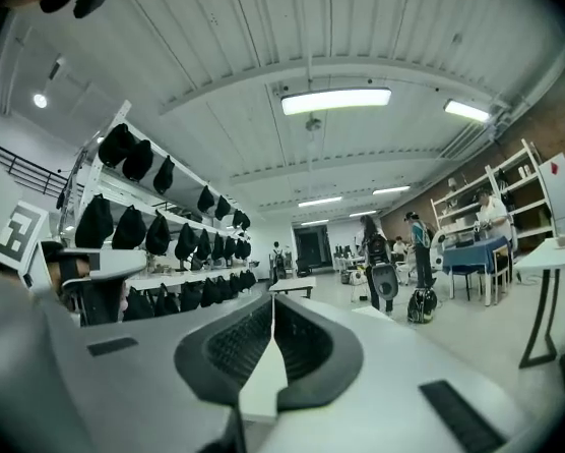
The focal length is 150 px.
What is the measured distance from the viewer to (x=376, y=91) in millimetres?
1098

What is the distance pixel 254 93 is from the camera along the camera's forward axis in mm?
1392

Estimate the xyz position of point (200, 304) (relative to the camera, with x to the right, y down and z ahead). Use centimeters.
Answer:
(-65.1, 64.0, 106.9)

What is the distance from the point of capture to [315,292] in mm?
3995

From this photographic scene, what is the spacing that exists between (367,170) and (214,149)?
3.465m

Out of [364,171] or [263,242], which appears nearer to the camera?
[364,171]

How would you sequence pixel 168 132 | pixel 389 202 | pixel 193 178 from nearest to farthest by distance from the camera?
1. pixel 193 178
2. pixel 168 132
3. pixel 389 202

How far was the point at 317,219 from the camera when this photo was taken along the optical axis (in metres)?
4.920

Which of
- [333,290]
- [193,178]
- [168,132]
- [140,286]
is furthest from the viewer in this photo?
[333,290]

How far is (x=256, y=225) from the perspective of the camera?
5.069 m

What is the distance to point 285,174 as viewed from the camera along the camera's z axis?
297.6 centimetres

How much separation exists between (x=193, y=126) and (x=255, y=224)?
3.667 m

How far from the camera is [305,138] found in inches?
89.93

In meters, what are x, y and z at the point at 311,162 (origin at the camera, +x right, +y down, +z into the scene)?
(0.539, -1.168, 2.640)

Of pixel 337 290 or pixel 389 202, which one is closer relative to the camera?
pixel 337 290

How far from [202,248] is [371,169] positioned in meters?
3.958

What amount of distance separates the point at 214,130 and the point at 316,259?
14.870 feet

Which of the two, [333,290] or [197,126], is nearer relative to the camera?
[197,126]

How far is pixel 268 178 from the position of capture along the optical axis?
9.964ft

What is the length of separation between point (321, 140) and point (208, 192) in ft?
6.878

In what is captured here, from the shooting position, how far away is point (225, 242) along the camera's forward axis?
1.637 m

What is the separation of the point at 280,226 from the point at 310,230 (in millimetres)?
1021

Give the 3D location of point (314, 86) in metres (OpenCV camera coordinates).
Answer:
(0.391, -1.610, 1.358)
